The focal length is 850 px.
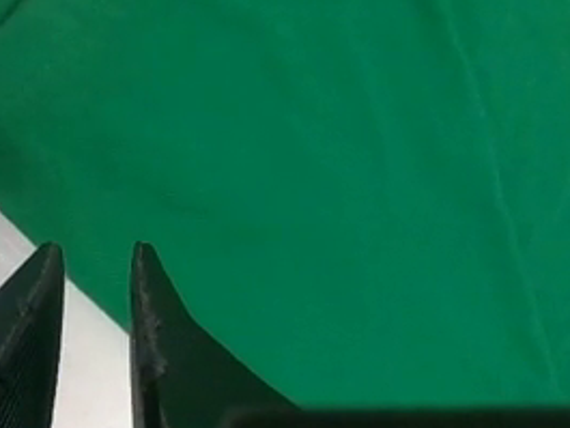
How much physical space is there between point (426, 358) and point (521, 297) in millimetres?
54

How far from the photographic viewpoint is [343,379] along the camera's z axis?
1.061 ft

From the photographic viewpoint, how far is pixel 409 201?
30.1cm

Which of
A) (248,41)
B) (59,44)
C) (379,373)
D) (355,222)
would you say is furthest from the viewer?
(379,373)

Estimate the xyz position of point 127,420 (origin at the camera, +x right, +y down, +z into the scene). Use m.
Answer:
(-0.049, 0.064, 0.262)

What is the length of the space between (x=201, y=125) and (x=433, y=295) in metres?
0.144

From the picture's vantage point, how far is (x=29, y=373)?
0.094 meters

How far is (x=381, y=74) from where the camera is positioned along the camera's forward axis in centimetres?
26.4

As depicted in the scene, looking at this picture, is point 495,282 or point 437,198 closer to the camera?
point 437,198

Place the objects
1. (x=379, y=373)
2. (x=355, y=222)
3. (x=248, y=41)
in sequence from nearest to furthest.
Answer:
1. (x=248, y=41)
2. (x=355, y=222)
3. (x=379, y=373)

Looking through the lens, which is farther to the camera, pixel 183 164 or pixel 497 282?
pixel 497 282

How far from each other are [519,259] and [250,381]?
0.943 feet

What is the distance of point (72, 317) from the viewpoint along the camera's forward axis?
229mm

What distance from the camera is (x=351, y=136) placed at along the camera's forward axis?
0.267 meters

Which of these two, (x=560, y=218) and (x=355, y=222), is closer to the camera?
(x=355, y=222)

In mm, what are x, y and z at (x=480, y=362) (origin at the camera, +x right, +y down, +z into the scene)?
(81, 62, 383)

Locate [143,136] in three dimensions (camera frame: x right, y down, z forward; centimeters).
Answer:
(-3.7, -2.0, 21.6)

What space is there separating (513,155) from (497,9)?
0.209ft

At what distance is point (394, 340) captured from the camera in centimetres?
33.3

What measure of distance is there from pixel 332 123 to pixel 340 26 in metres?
0.030

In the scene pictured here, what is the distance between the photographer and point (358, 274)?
0.983 ft

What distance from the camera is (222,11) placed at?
217 mm

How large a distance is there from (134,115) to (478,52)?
130mm
